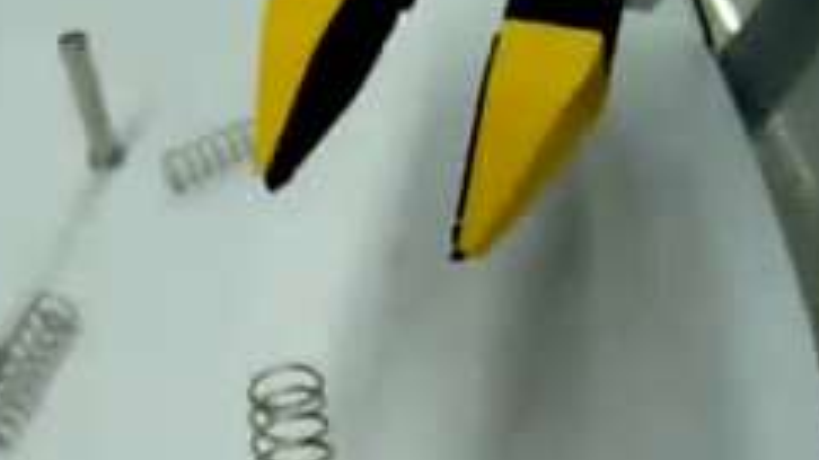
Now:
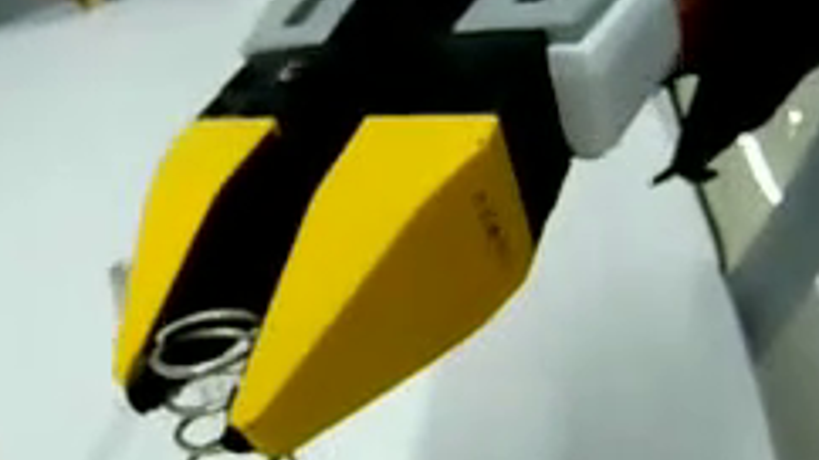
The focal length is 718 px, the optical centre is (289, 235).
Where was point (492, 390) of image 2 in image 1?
hidden
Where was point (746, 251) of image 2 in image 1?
[735, 33]
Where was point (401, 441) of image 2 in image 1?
[387, 212]
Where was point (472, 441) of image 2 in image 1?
hidden
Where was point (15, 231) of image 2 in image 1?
out of view
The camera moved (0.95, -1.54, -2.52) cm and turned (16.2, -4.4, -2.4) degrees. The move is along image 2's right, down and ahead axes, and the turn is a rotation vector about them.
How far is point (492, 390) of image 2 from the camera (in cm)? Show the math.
In image 1: hidden, so can't triangulate
Estimated depth ≈ 28.3 cm
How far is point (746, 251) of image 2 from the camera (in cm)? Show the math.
In image 1: (735, 33)
Lens distortion: too large to triangulate
Estimated depth ≈ 32.7 cm
